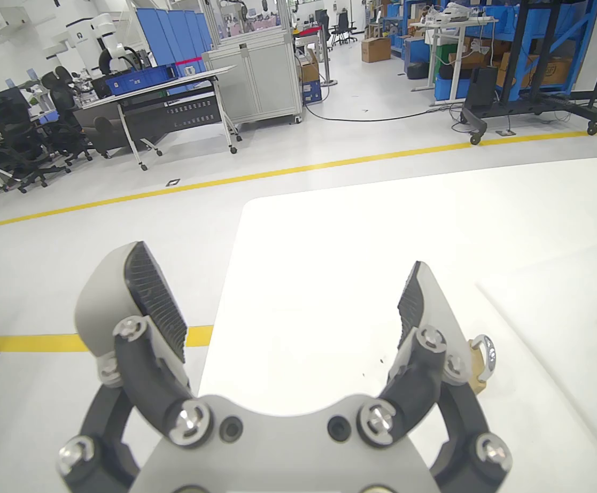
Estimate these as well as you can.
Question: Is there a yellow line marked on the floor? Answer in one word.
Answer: Yes

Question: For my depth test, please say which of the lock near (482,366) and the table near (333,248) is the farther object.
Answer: The table is the more distant one.

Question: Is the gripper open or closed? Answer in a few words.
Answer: The gripper is open

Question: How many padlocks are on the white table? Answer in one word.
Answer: One

